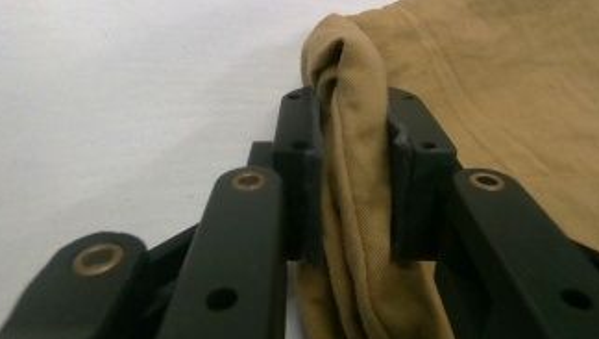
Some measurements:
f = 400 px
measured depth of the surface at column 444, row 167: 7.6 centimeters
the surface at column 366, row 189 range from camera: 8.5 centimeters
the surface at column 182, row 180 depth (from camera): 10.1 centimeters
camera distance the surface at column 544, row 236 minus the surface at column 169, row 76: -5.5 centimeters
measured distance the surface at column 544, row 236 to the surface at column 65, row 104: 11.2 centimeters
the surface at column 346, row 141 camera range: 8.9 centimeters
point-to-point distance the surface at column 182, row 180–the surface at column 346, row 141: 4.3 centimeters
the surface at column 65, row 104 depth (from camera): 10.6 centimeters
